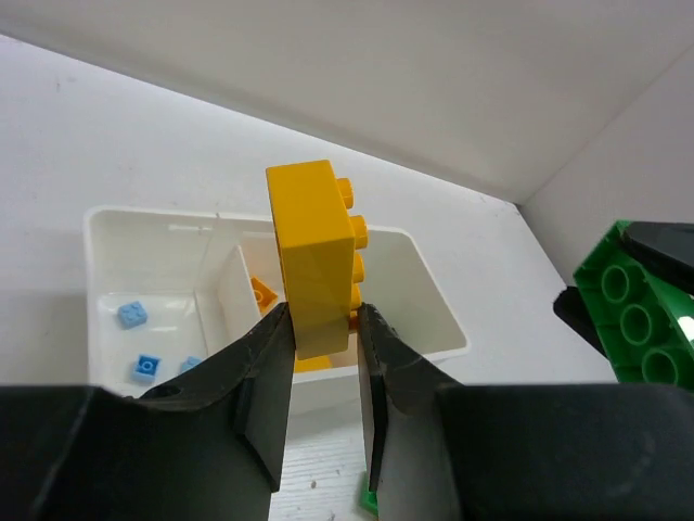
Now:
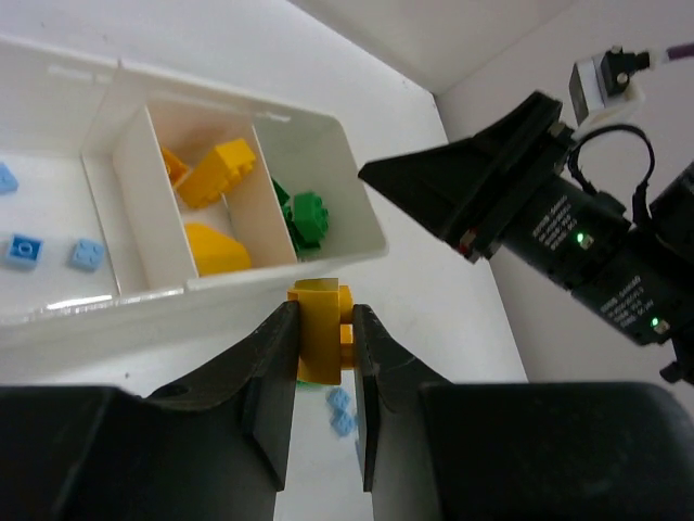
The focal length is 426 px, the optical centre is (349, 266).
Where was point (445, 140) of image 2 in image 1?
[534, 241]
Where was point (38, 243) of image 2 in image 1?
[157, 361]
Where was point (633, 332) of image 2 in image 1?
moved
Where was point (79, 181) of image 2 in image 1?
[192, 312]
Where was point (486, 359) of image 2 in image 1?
hidden
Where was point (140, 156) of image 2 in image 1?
[235, 285]
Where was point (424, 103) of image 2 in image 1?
[506, 213]
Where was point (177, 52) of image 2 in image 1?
hidden
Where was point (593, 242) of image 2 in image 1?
moved
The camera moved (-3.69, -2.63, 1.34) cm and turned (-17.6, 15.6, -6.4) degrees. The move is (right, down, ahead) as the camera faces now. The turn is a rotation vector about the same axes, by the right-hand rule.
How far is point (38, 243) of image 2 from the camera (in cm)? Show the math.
Same point in image 1: (157, 361)
Lens distortion: small
With the camera's turn undone = (157, 361) rotated by (17.6, -15.6, 6.4) degrees = (-6, 200)
Parallax in x = -6 - 38 = -44 px
Pixels from centre = -6 - 349 = -355 px
Depth = (focal length × move right - pixels from centre × move ahead) / parallax = (426 × (-3.69) - (-355) × 1.34) / (-44) = (-1571.94 - (-475.7)) / (-44) = -1096.24 / (-44) = 24.9 cm
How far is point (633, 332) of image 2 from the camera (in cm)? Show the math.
Same point in image 1: it moved, so can't triangulate
Estimated depth ≈ 23.8 cm
